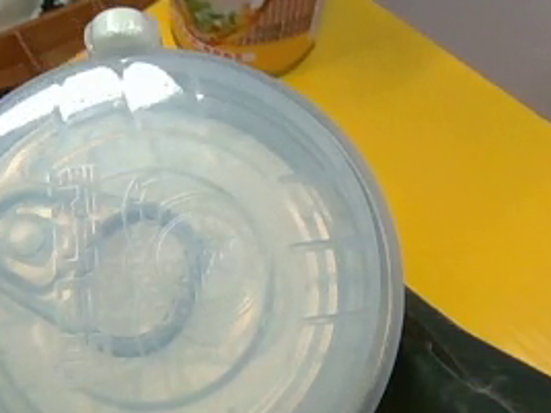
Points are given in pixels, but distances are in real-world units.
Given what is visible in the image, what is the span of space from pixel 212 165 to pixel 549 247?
232mm

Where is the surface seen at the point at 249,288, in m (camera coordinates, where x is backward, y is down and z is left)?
(-0.104, 0.011, 0.003)

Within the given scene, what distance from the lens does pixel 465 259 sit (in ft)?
1.00

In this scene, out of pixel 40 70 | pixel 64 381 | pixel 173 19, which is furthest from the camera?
pixel 40 70

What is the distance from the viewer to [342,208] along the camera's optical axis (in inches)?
4.28

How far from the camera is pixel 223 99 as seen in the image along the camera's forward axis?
4.37 inches

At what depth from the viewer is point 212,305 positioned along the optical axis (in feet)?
0.34

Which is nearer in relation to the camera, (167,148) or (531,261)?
(167,148)

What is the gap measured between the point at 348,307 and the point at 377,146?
22.6 centimetres

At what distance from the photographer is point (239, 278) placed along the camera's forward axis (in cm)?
10.4

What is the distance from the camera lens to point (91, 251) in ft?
0.34

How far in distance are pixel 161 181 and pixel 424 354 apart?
0.132 ft

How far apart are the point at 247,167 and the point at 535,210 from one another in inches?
9.21

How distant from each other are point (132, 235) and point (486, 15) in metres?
0.60

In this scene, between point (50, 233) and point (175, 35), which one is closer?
point (50, 233)

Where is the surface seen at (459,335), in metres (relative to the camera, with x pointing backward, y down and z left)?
(-0.109, 0.017, -0.024)

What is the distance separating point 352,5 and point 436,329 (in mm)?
275

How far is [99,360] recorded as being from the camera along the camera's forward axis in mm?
99

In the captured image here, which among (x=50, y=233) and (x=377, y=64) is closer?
(x=50, y=233)

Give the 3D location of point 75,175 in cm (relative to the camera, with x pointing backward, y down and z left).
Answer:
(-10.5, -0.4, 2.7)

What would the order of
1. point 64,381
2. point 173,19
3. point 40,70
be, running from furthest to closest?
point 40,70, point 173,19, point 64,381

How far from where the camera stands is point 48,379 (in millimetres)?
98

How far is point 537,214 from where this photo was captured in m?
0.32
